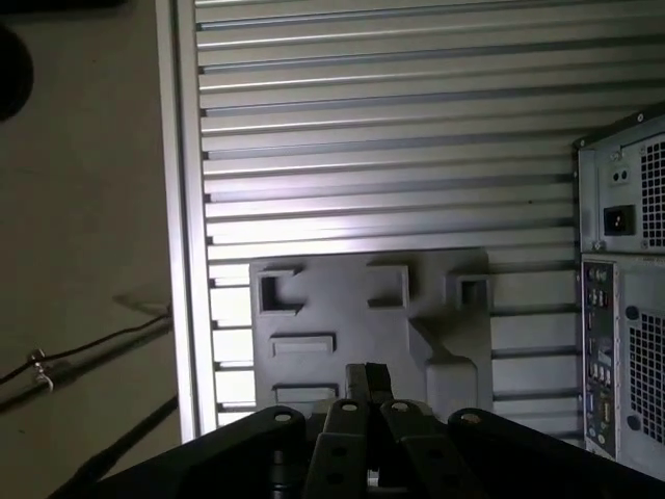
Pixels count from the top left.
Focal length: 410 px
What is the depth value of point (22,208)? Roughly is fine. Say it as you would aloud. one hundred twenty-one centimetres
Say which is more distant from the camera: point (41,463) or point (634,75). point (41,463)
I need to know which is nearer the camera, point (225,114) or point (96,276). point (225,114)
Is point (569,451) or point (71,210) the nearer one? point (569,451)
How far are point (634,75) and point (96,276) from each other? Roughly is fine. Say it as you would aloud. one hundred thirty centimetres
